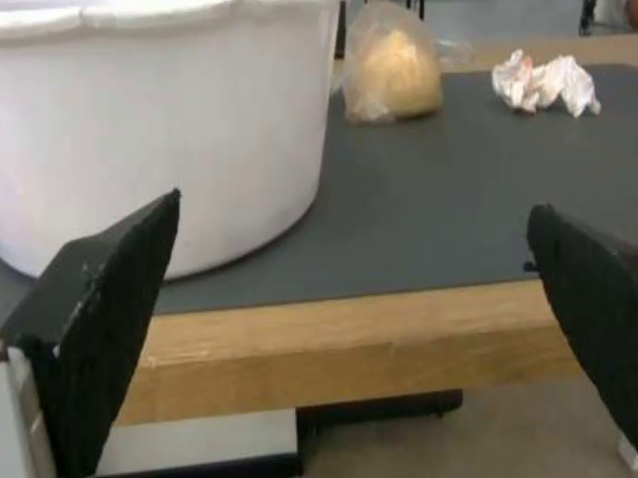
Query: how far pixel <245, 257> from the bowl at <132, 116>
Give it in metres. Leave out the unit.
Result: 0.079
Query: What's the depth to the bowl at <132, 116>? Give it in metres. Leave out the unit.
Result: 0.173
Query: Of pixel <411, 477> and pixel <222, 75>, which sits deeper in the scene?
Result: pixel <411, 477>
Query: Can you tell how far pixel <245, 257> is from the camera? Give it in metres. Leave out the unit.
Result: 0.230
